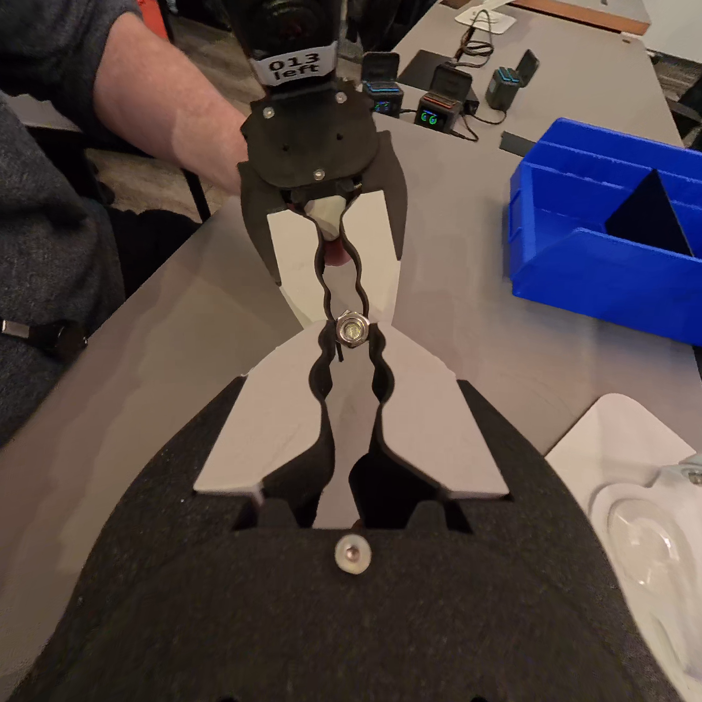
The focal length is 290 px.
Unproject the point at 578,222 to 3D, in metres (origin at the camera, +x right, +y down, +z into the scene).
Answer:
(0.328, -0.184, 0.424)

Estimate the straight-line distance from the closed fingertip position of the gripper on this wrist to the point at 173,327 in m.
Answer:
0.215

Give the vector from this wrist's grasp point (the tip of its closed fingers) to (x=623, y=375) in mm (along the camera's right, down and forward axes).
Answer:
(281, 36, 162)

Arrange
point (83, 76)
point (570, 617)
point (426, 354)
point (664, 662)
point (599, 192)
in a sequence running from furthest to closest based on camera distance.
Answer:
point (599, 192) → point (83, 76) → point (664, 662) → point (426, 354) → point (570, 617)

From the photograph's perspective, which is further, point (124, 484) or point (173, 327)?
point (173, 327)

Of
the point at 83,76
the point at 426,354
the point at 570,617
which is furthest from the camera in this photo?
the point at 83,76

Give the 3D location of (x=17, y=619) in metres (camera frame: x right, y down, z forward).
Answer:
(-0.196, 0.158, 0.173)

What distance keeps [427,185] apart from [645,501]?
1.414 ft

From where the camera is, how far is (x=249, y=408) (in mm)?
81

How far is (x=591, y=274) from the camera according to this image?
0.285m

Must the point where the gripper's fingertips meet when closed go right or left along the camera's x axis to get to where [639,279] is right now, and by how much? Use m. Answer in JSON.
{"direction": "right", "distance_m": 0.268}

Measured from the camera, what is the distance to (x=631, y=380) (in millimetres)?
303

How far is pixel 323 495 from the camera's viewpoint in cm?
22.2

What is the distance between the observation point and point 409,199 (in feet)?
1.349

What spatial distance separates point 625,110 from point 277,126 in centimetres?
108.8

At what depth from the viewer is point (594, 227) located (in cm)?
42.1

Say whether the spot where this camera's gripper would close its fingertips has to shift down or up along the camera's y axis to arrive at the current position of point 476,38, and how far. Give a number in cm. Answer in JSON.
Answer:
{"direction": "up", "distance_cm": 97.1}

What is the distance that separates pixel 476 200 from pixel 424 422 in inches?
17.82

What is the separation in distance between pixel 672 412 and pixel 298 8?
421 millimetres

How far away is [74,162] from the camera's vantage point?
0.390m

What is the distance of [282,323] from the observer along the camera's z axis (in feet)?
0.957

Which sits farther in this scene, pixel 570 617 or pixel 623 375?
pixel 623 375

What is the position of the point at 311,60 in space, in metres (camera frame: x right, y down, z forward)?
(-0.018, -0.136, 0.138)

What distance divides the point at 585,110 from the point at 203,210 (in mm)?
1003

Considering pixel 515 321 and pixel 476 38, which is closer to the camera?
pixel 515 321

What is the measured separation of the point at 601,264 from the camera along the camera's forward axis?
0.892ft

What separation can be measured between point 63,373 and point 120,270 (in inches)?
5.52
